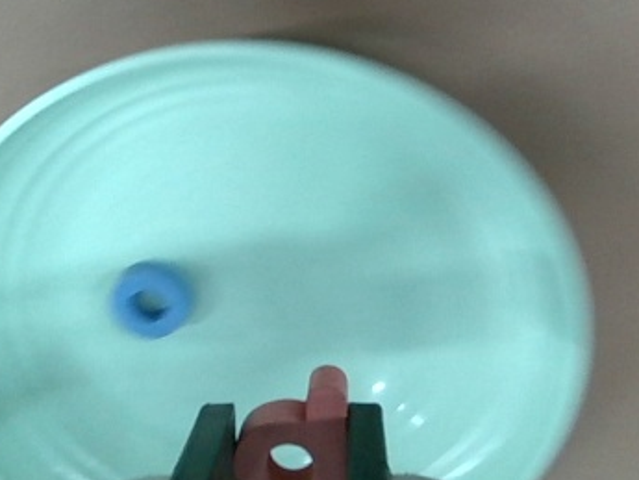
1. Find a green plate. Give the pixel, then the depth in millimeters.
column 32, row 202, 211 mm
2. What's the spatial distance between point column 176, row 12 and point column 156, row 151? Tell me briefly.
Just about 40 mm.
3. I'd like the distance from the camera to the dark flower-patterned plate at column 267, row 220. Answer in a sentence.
The camera can't see the dark flower-patterned plate from here.
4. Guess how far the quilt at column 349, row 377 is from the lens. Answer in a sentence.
I don't see a quilt.
